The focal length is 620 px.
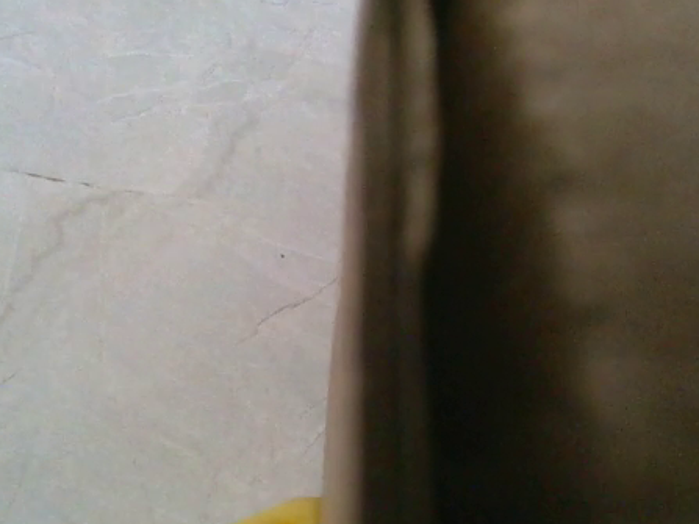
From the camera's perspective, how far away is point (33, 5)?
20.7cm

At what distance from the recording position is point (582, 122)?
0.671 feet

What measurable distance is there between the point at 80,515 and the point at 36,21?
16.2cm

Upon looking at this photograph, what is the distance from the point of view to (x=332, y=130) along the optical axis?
0.706ft

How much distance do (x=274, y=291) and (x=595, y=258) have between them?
92 millimetres

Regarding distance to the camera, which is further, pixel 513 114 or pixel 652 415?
pixel 513 114

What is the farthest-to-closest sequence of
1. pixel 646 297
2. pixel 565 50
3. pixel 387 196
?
pixel 565 50 > pixel 387 196 > pixel 646 297

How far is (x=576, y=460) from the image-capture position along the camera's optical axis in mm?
141

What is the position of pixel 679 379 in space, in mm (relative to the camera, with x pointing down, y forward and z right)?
(30, 156, 84)

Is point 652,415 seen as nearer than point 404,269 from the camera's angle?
Yes

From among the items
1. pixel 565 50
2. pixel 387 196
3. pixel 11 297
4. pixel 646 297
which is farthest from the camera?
pixel 565 50

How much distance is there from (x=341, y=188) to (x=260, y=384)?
7.5cm

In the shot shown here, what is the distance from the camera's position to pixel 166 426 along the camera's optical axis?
14.1cm

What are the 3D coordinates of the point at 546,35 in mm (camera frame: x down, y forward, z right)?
(-79, 221, 69)

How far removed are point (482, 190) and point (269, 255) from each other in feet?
0.227

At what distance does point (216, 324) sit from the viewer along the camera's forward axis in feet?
0.526

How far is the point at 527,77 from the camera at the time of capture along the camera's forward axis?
0.214 meters

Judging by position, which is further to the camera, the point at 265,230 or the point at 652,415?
the point at 265,230

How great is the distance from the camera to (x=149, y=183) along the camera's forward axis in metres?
0.179

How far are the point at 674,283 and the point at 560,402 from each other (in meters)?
0.053

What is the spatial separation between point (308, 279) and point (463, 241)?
0.047 meters

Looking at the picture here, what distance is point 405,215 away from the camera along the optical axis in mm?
188

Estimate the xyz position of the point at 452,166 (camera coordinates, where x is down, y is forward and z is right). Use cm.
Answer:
(-3.0, 19.9, 3.3)
